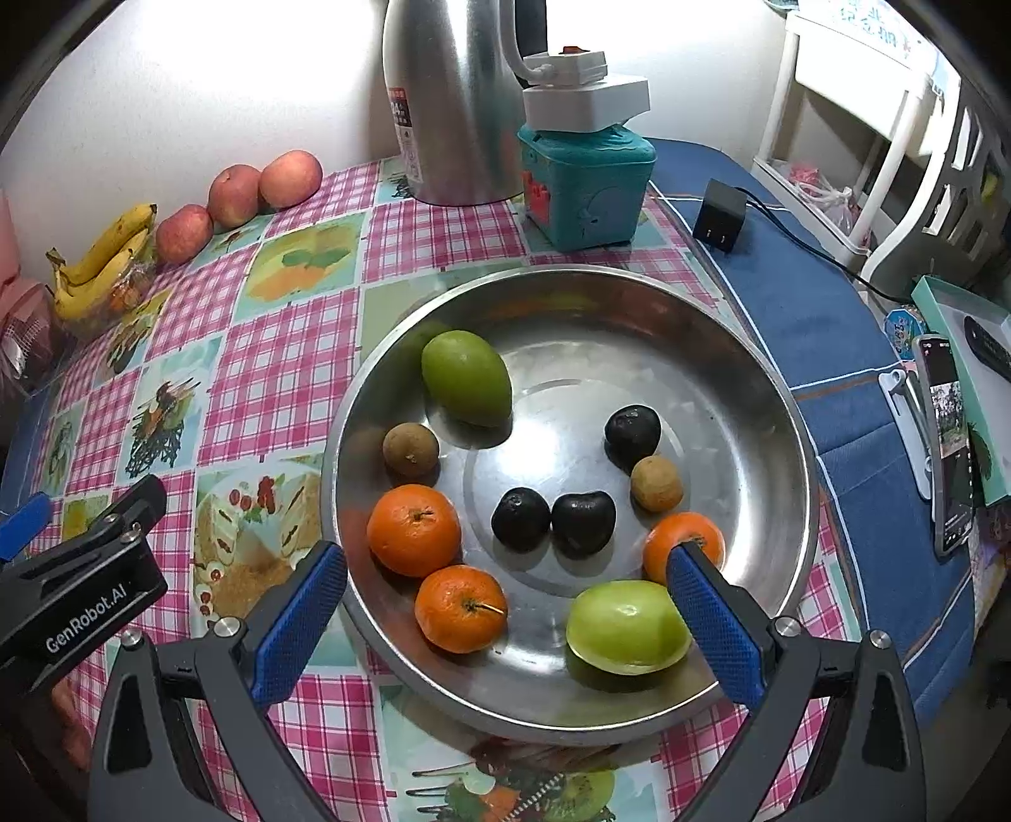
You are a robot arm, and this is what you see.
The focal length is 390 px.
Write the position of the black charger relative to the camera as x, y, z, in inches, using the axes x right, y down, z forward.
[6.8, -6.9, 9.4]
